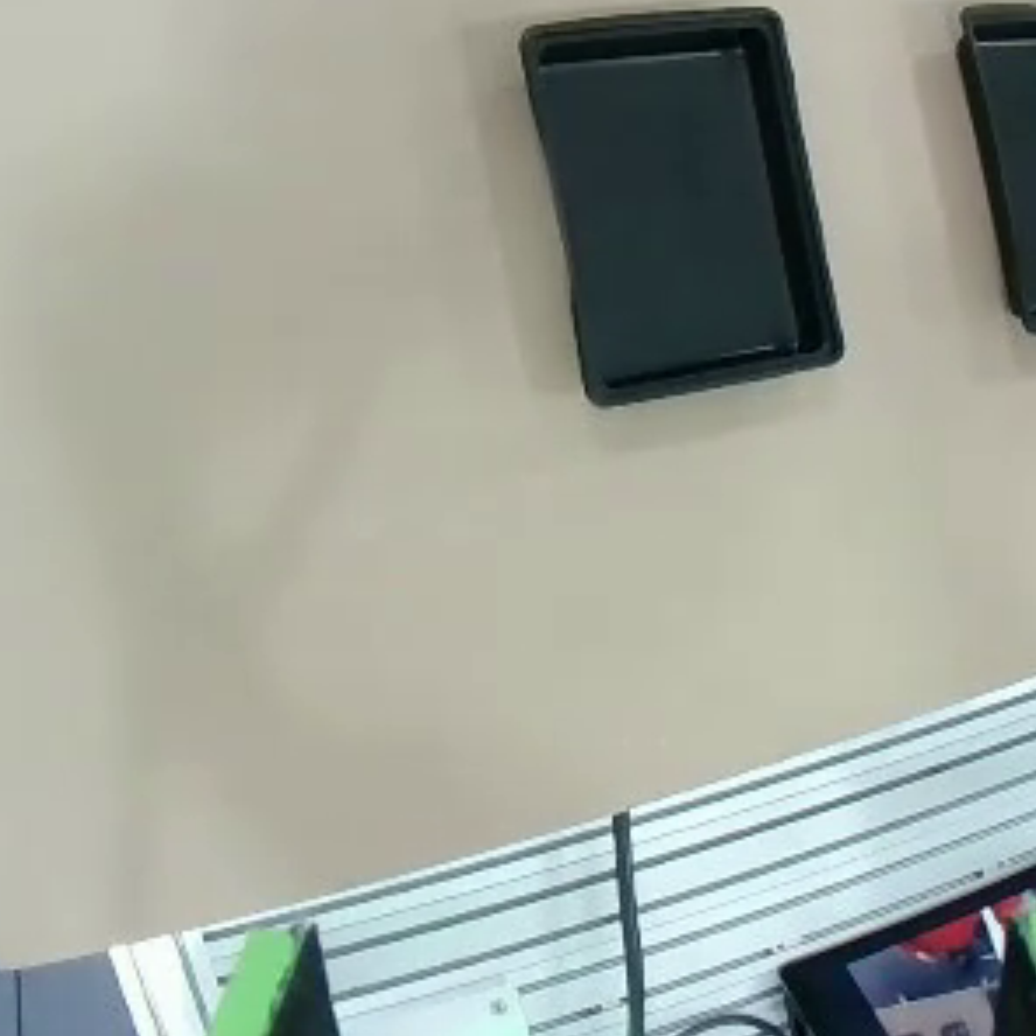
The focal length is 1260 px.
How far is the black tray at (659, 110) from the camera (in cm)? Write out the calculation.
Real span ≈ 13.0 cm
Opposite edges: (560, 219), (807, 173)
Apparent span = √((807 − 560)² + (219 − 173)²) = 251 px
Distance from the camera = focal length × real span / apparent span = 1260 × 13.0 / 251 = 65.3 cm
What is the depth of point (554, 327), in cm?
61.4
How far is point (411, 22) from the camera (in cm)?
57.9
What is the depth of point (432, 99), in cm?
58.6
